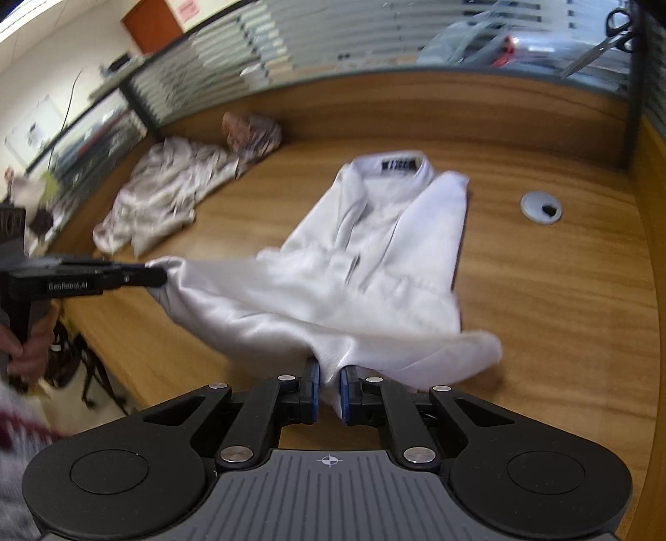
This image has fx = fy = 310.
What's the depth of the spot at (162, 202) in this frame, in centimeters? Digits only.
63.7
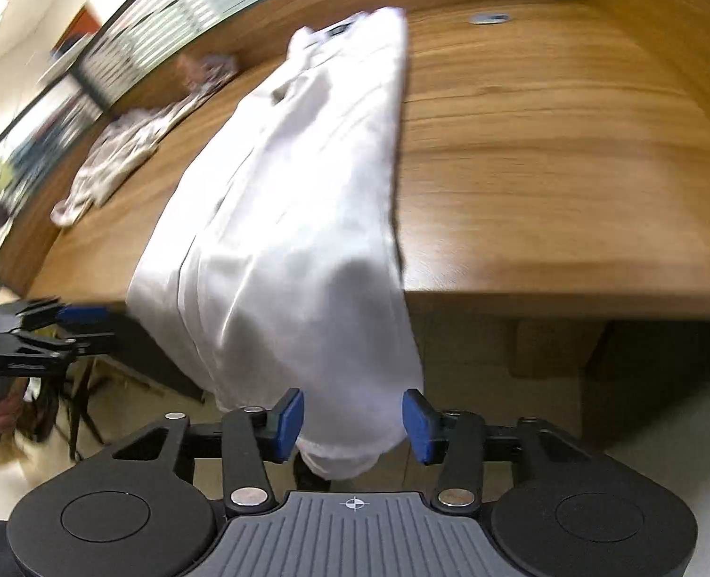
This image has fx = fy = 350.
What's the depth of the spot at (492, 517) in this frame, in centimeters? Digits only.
4.7
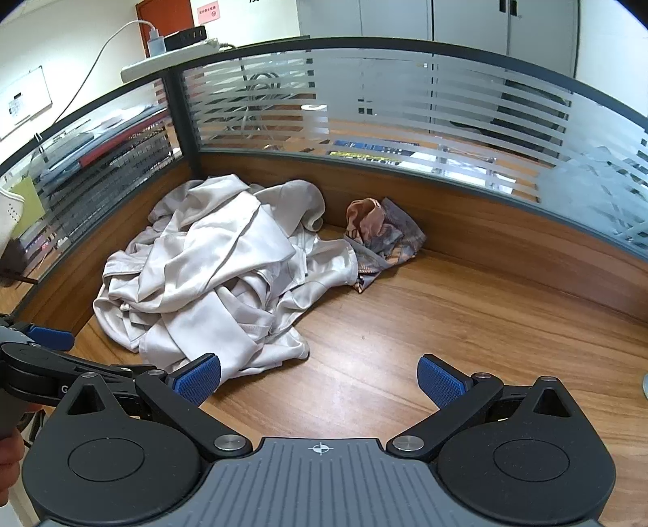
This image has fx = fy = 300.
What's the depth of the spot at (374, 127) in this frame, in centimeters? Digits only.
42.2
